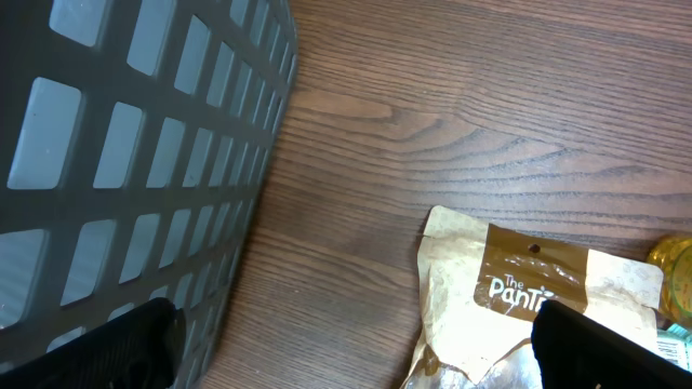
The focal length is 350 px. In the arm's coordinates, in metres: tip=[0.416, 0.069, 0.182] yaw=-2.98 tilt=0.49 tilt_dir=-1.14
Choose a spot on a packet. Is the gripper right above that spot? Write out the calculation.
Packet: pixel (493, 270)
Spot straight below the gripper: (379, 242)
Gap right in the image ≈ 0.080 m
Gap up in the image ≈ -0.014 m
Image right, in the arm's axes = (cos(yaw), sin(yaw)) = (cos(-2.98), sin(-2.98)) = (-0.987, -0.161)
Image up, in the arm's axes = (-sin(yaw), cos(yaw)) = (0.161, -0.987)
Move = gap right × image right + gap up × image up = 0.080 × (-0.987, -0.161) + (-0.014) × (0.161, -0.987) = (-0.081, 0.001) m
Goal = tip + move = (0.416, 0.069) + (-0.081, 0.001) = (0.335, 0.070) m
Distance to move = √((-0.081)² + 0.001²) = 0.081 m
Lined up (within 0.02 m)? 0.081 ≥ 0.02, so no
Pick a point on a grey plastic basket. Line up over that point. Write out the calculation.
Grey plastic basket: pixel (147, 81)
Spot straight below the gripper: (379, 242)
Gap right in the image ≈ -0.067 m
Gap up in the image ≈ 0.072 m
Image right, in the arm's axes = (cos(yaw), sin(yaw)) = (cos(-2.98), sin(-2.98)) = (-0.987, -0.161)
Image up, in the arm's axes = (-sin(yaw), cos(yaw)) = (0.161, -0.987)
Move = gap right × image right + gap up × image up = -0.067 × (-0.987, -0.161) + 0.072 × (0.161, -0.987) = (0.078, -0.060) m
Goal = tip + move = (0.416, 0.069) + (0.078, -0.060) = (0.494, 0.009) m
Distance to move = √(0.078² + (-0.060)²) = 0.098 m
Lined up before moving (within 0.02 m)? 0.098 ≥ 0.02, so no
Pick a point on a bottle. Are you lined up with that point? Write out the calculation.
Bottle: pixel (671, 253)
Spot straight below the gripper: (379, 242)
Gap right in the image ≈ 0.195 m
Gap up in the image ≈ 0.000 m
Image right, in the arm's axes = (cos(yaw), sin(yaw)) = (cos(-2.98), sin(-2.98)) = (-0.987, -0.161)
Image up, in the arm's axes = (-sin(yaw), cos(yaw)) = (0.161, -0.987)
Move = gap right × image right + gap up × image up = 0.195 × (-0.987, -0.161) + 0.000 × (0.161, -0.987) = (-0.192, -0.031) m
Goal = tip + move = (0.416, 0.069) + (-0.192, -0.031) = (0.224, 0.038) m
Distance to move = √((-0.192)² + (-0.031)²) = 0.194 m
Lined up (within 0.02 m)? 0.194 ≥ 0.02, so no
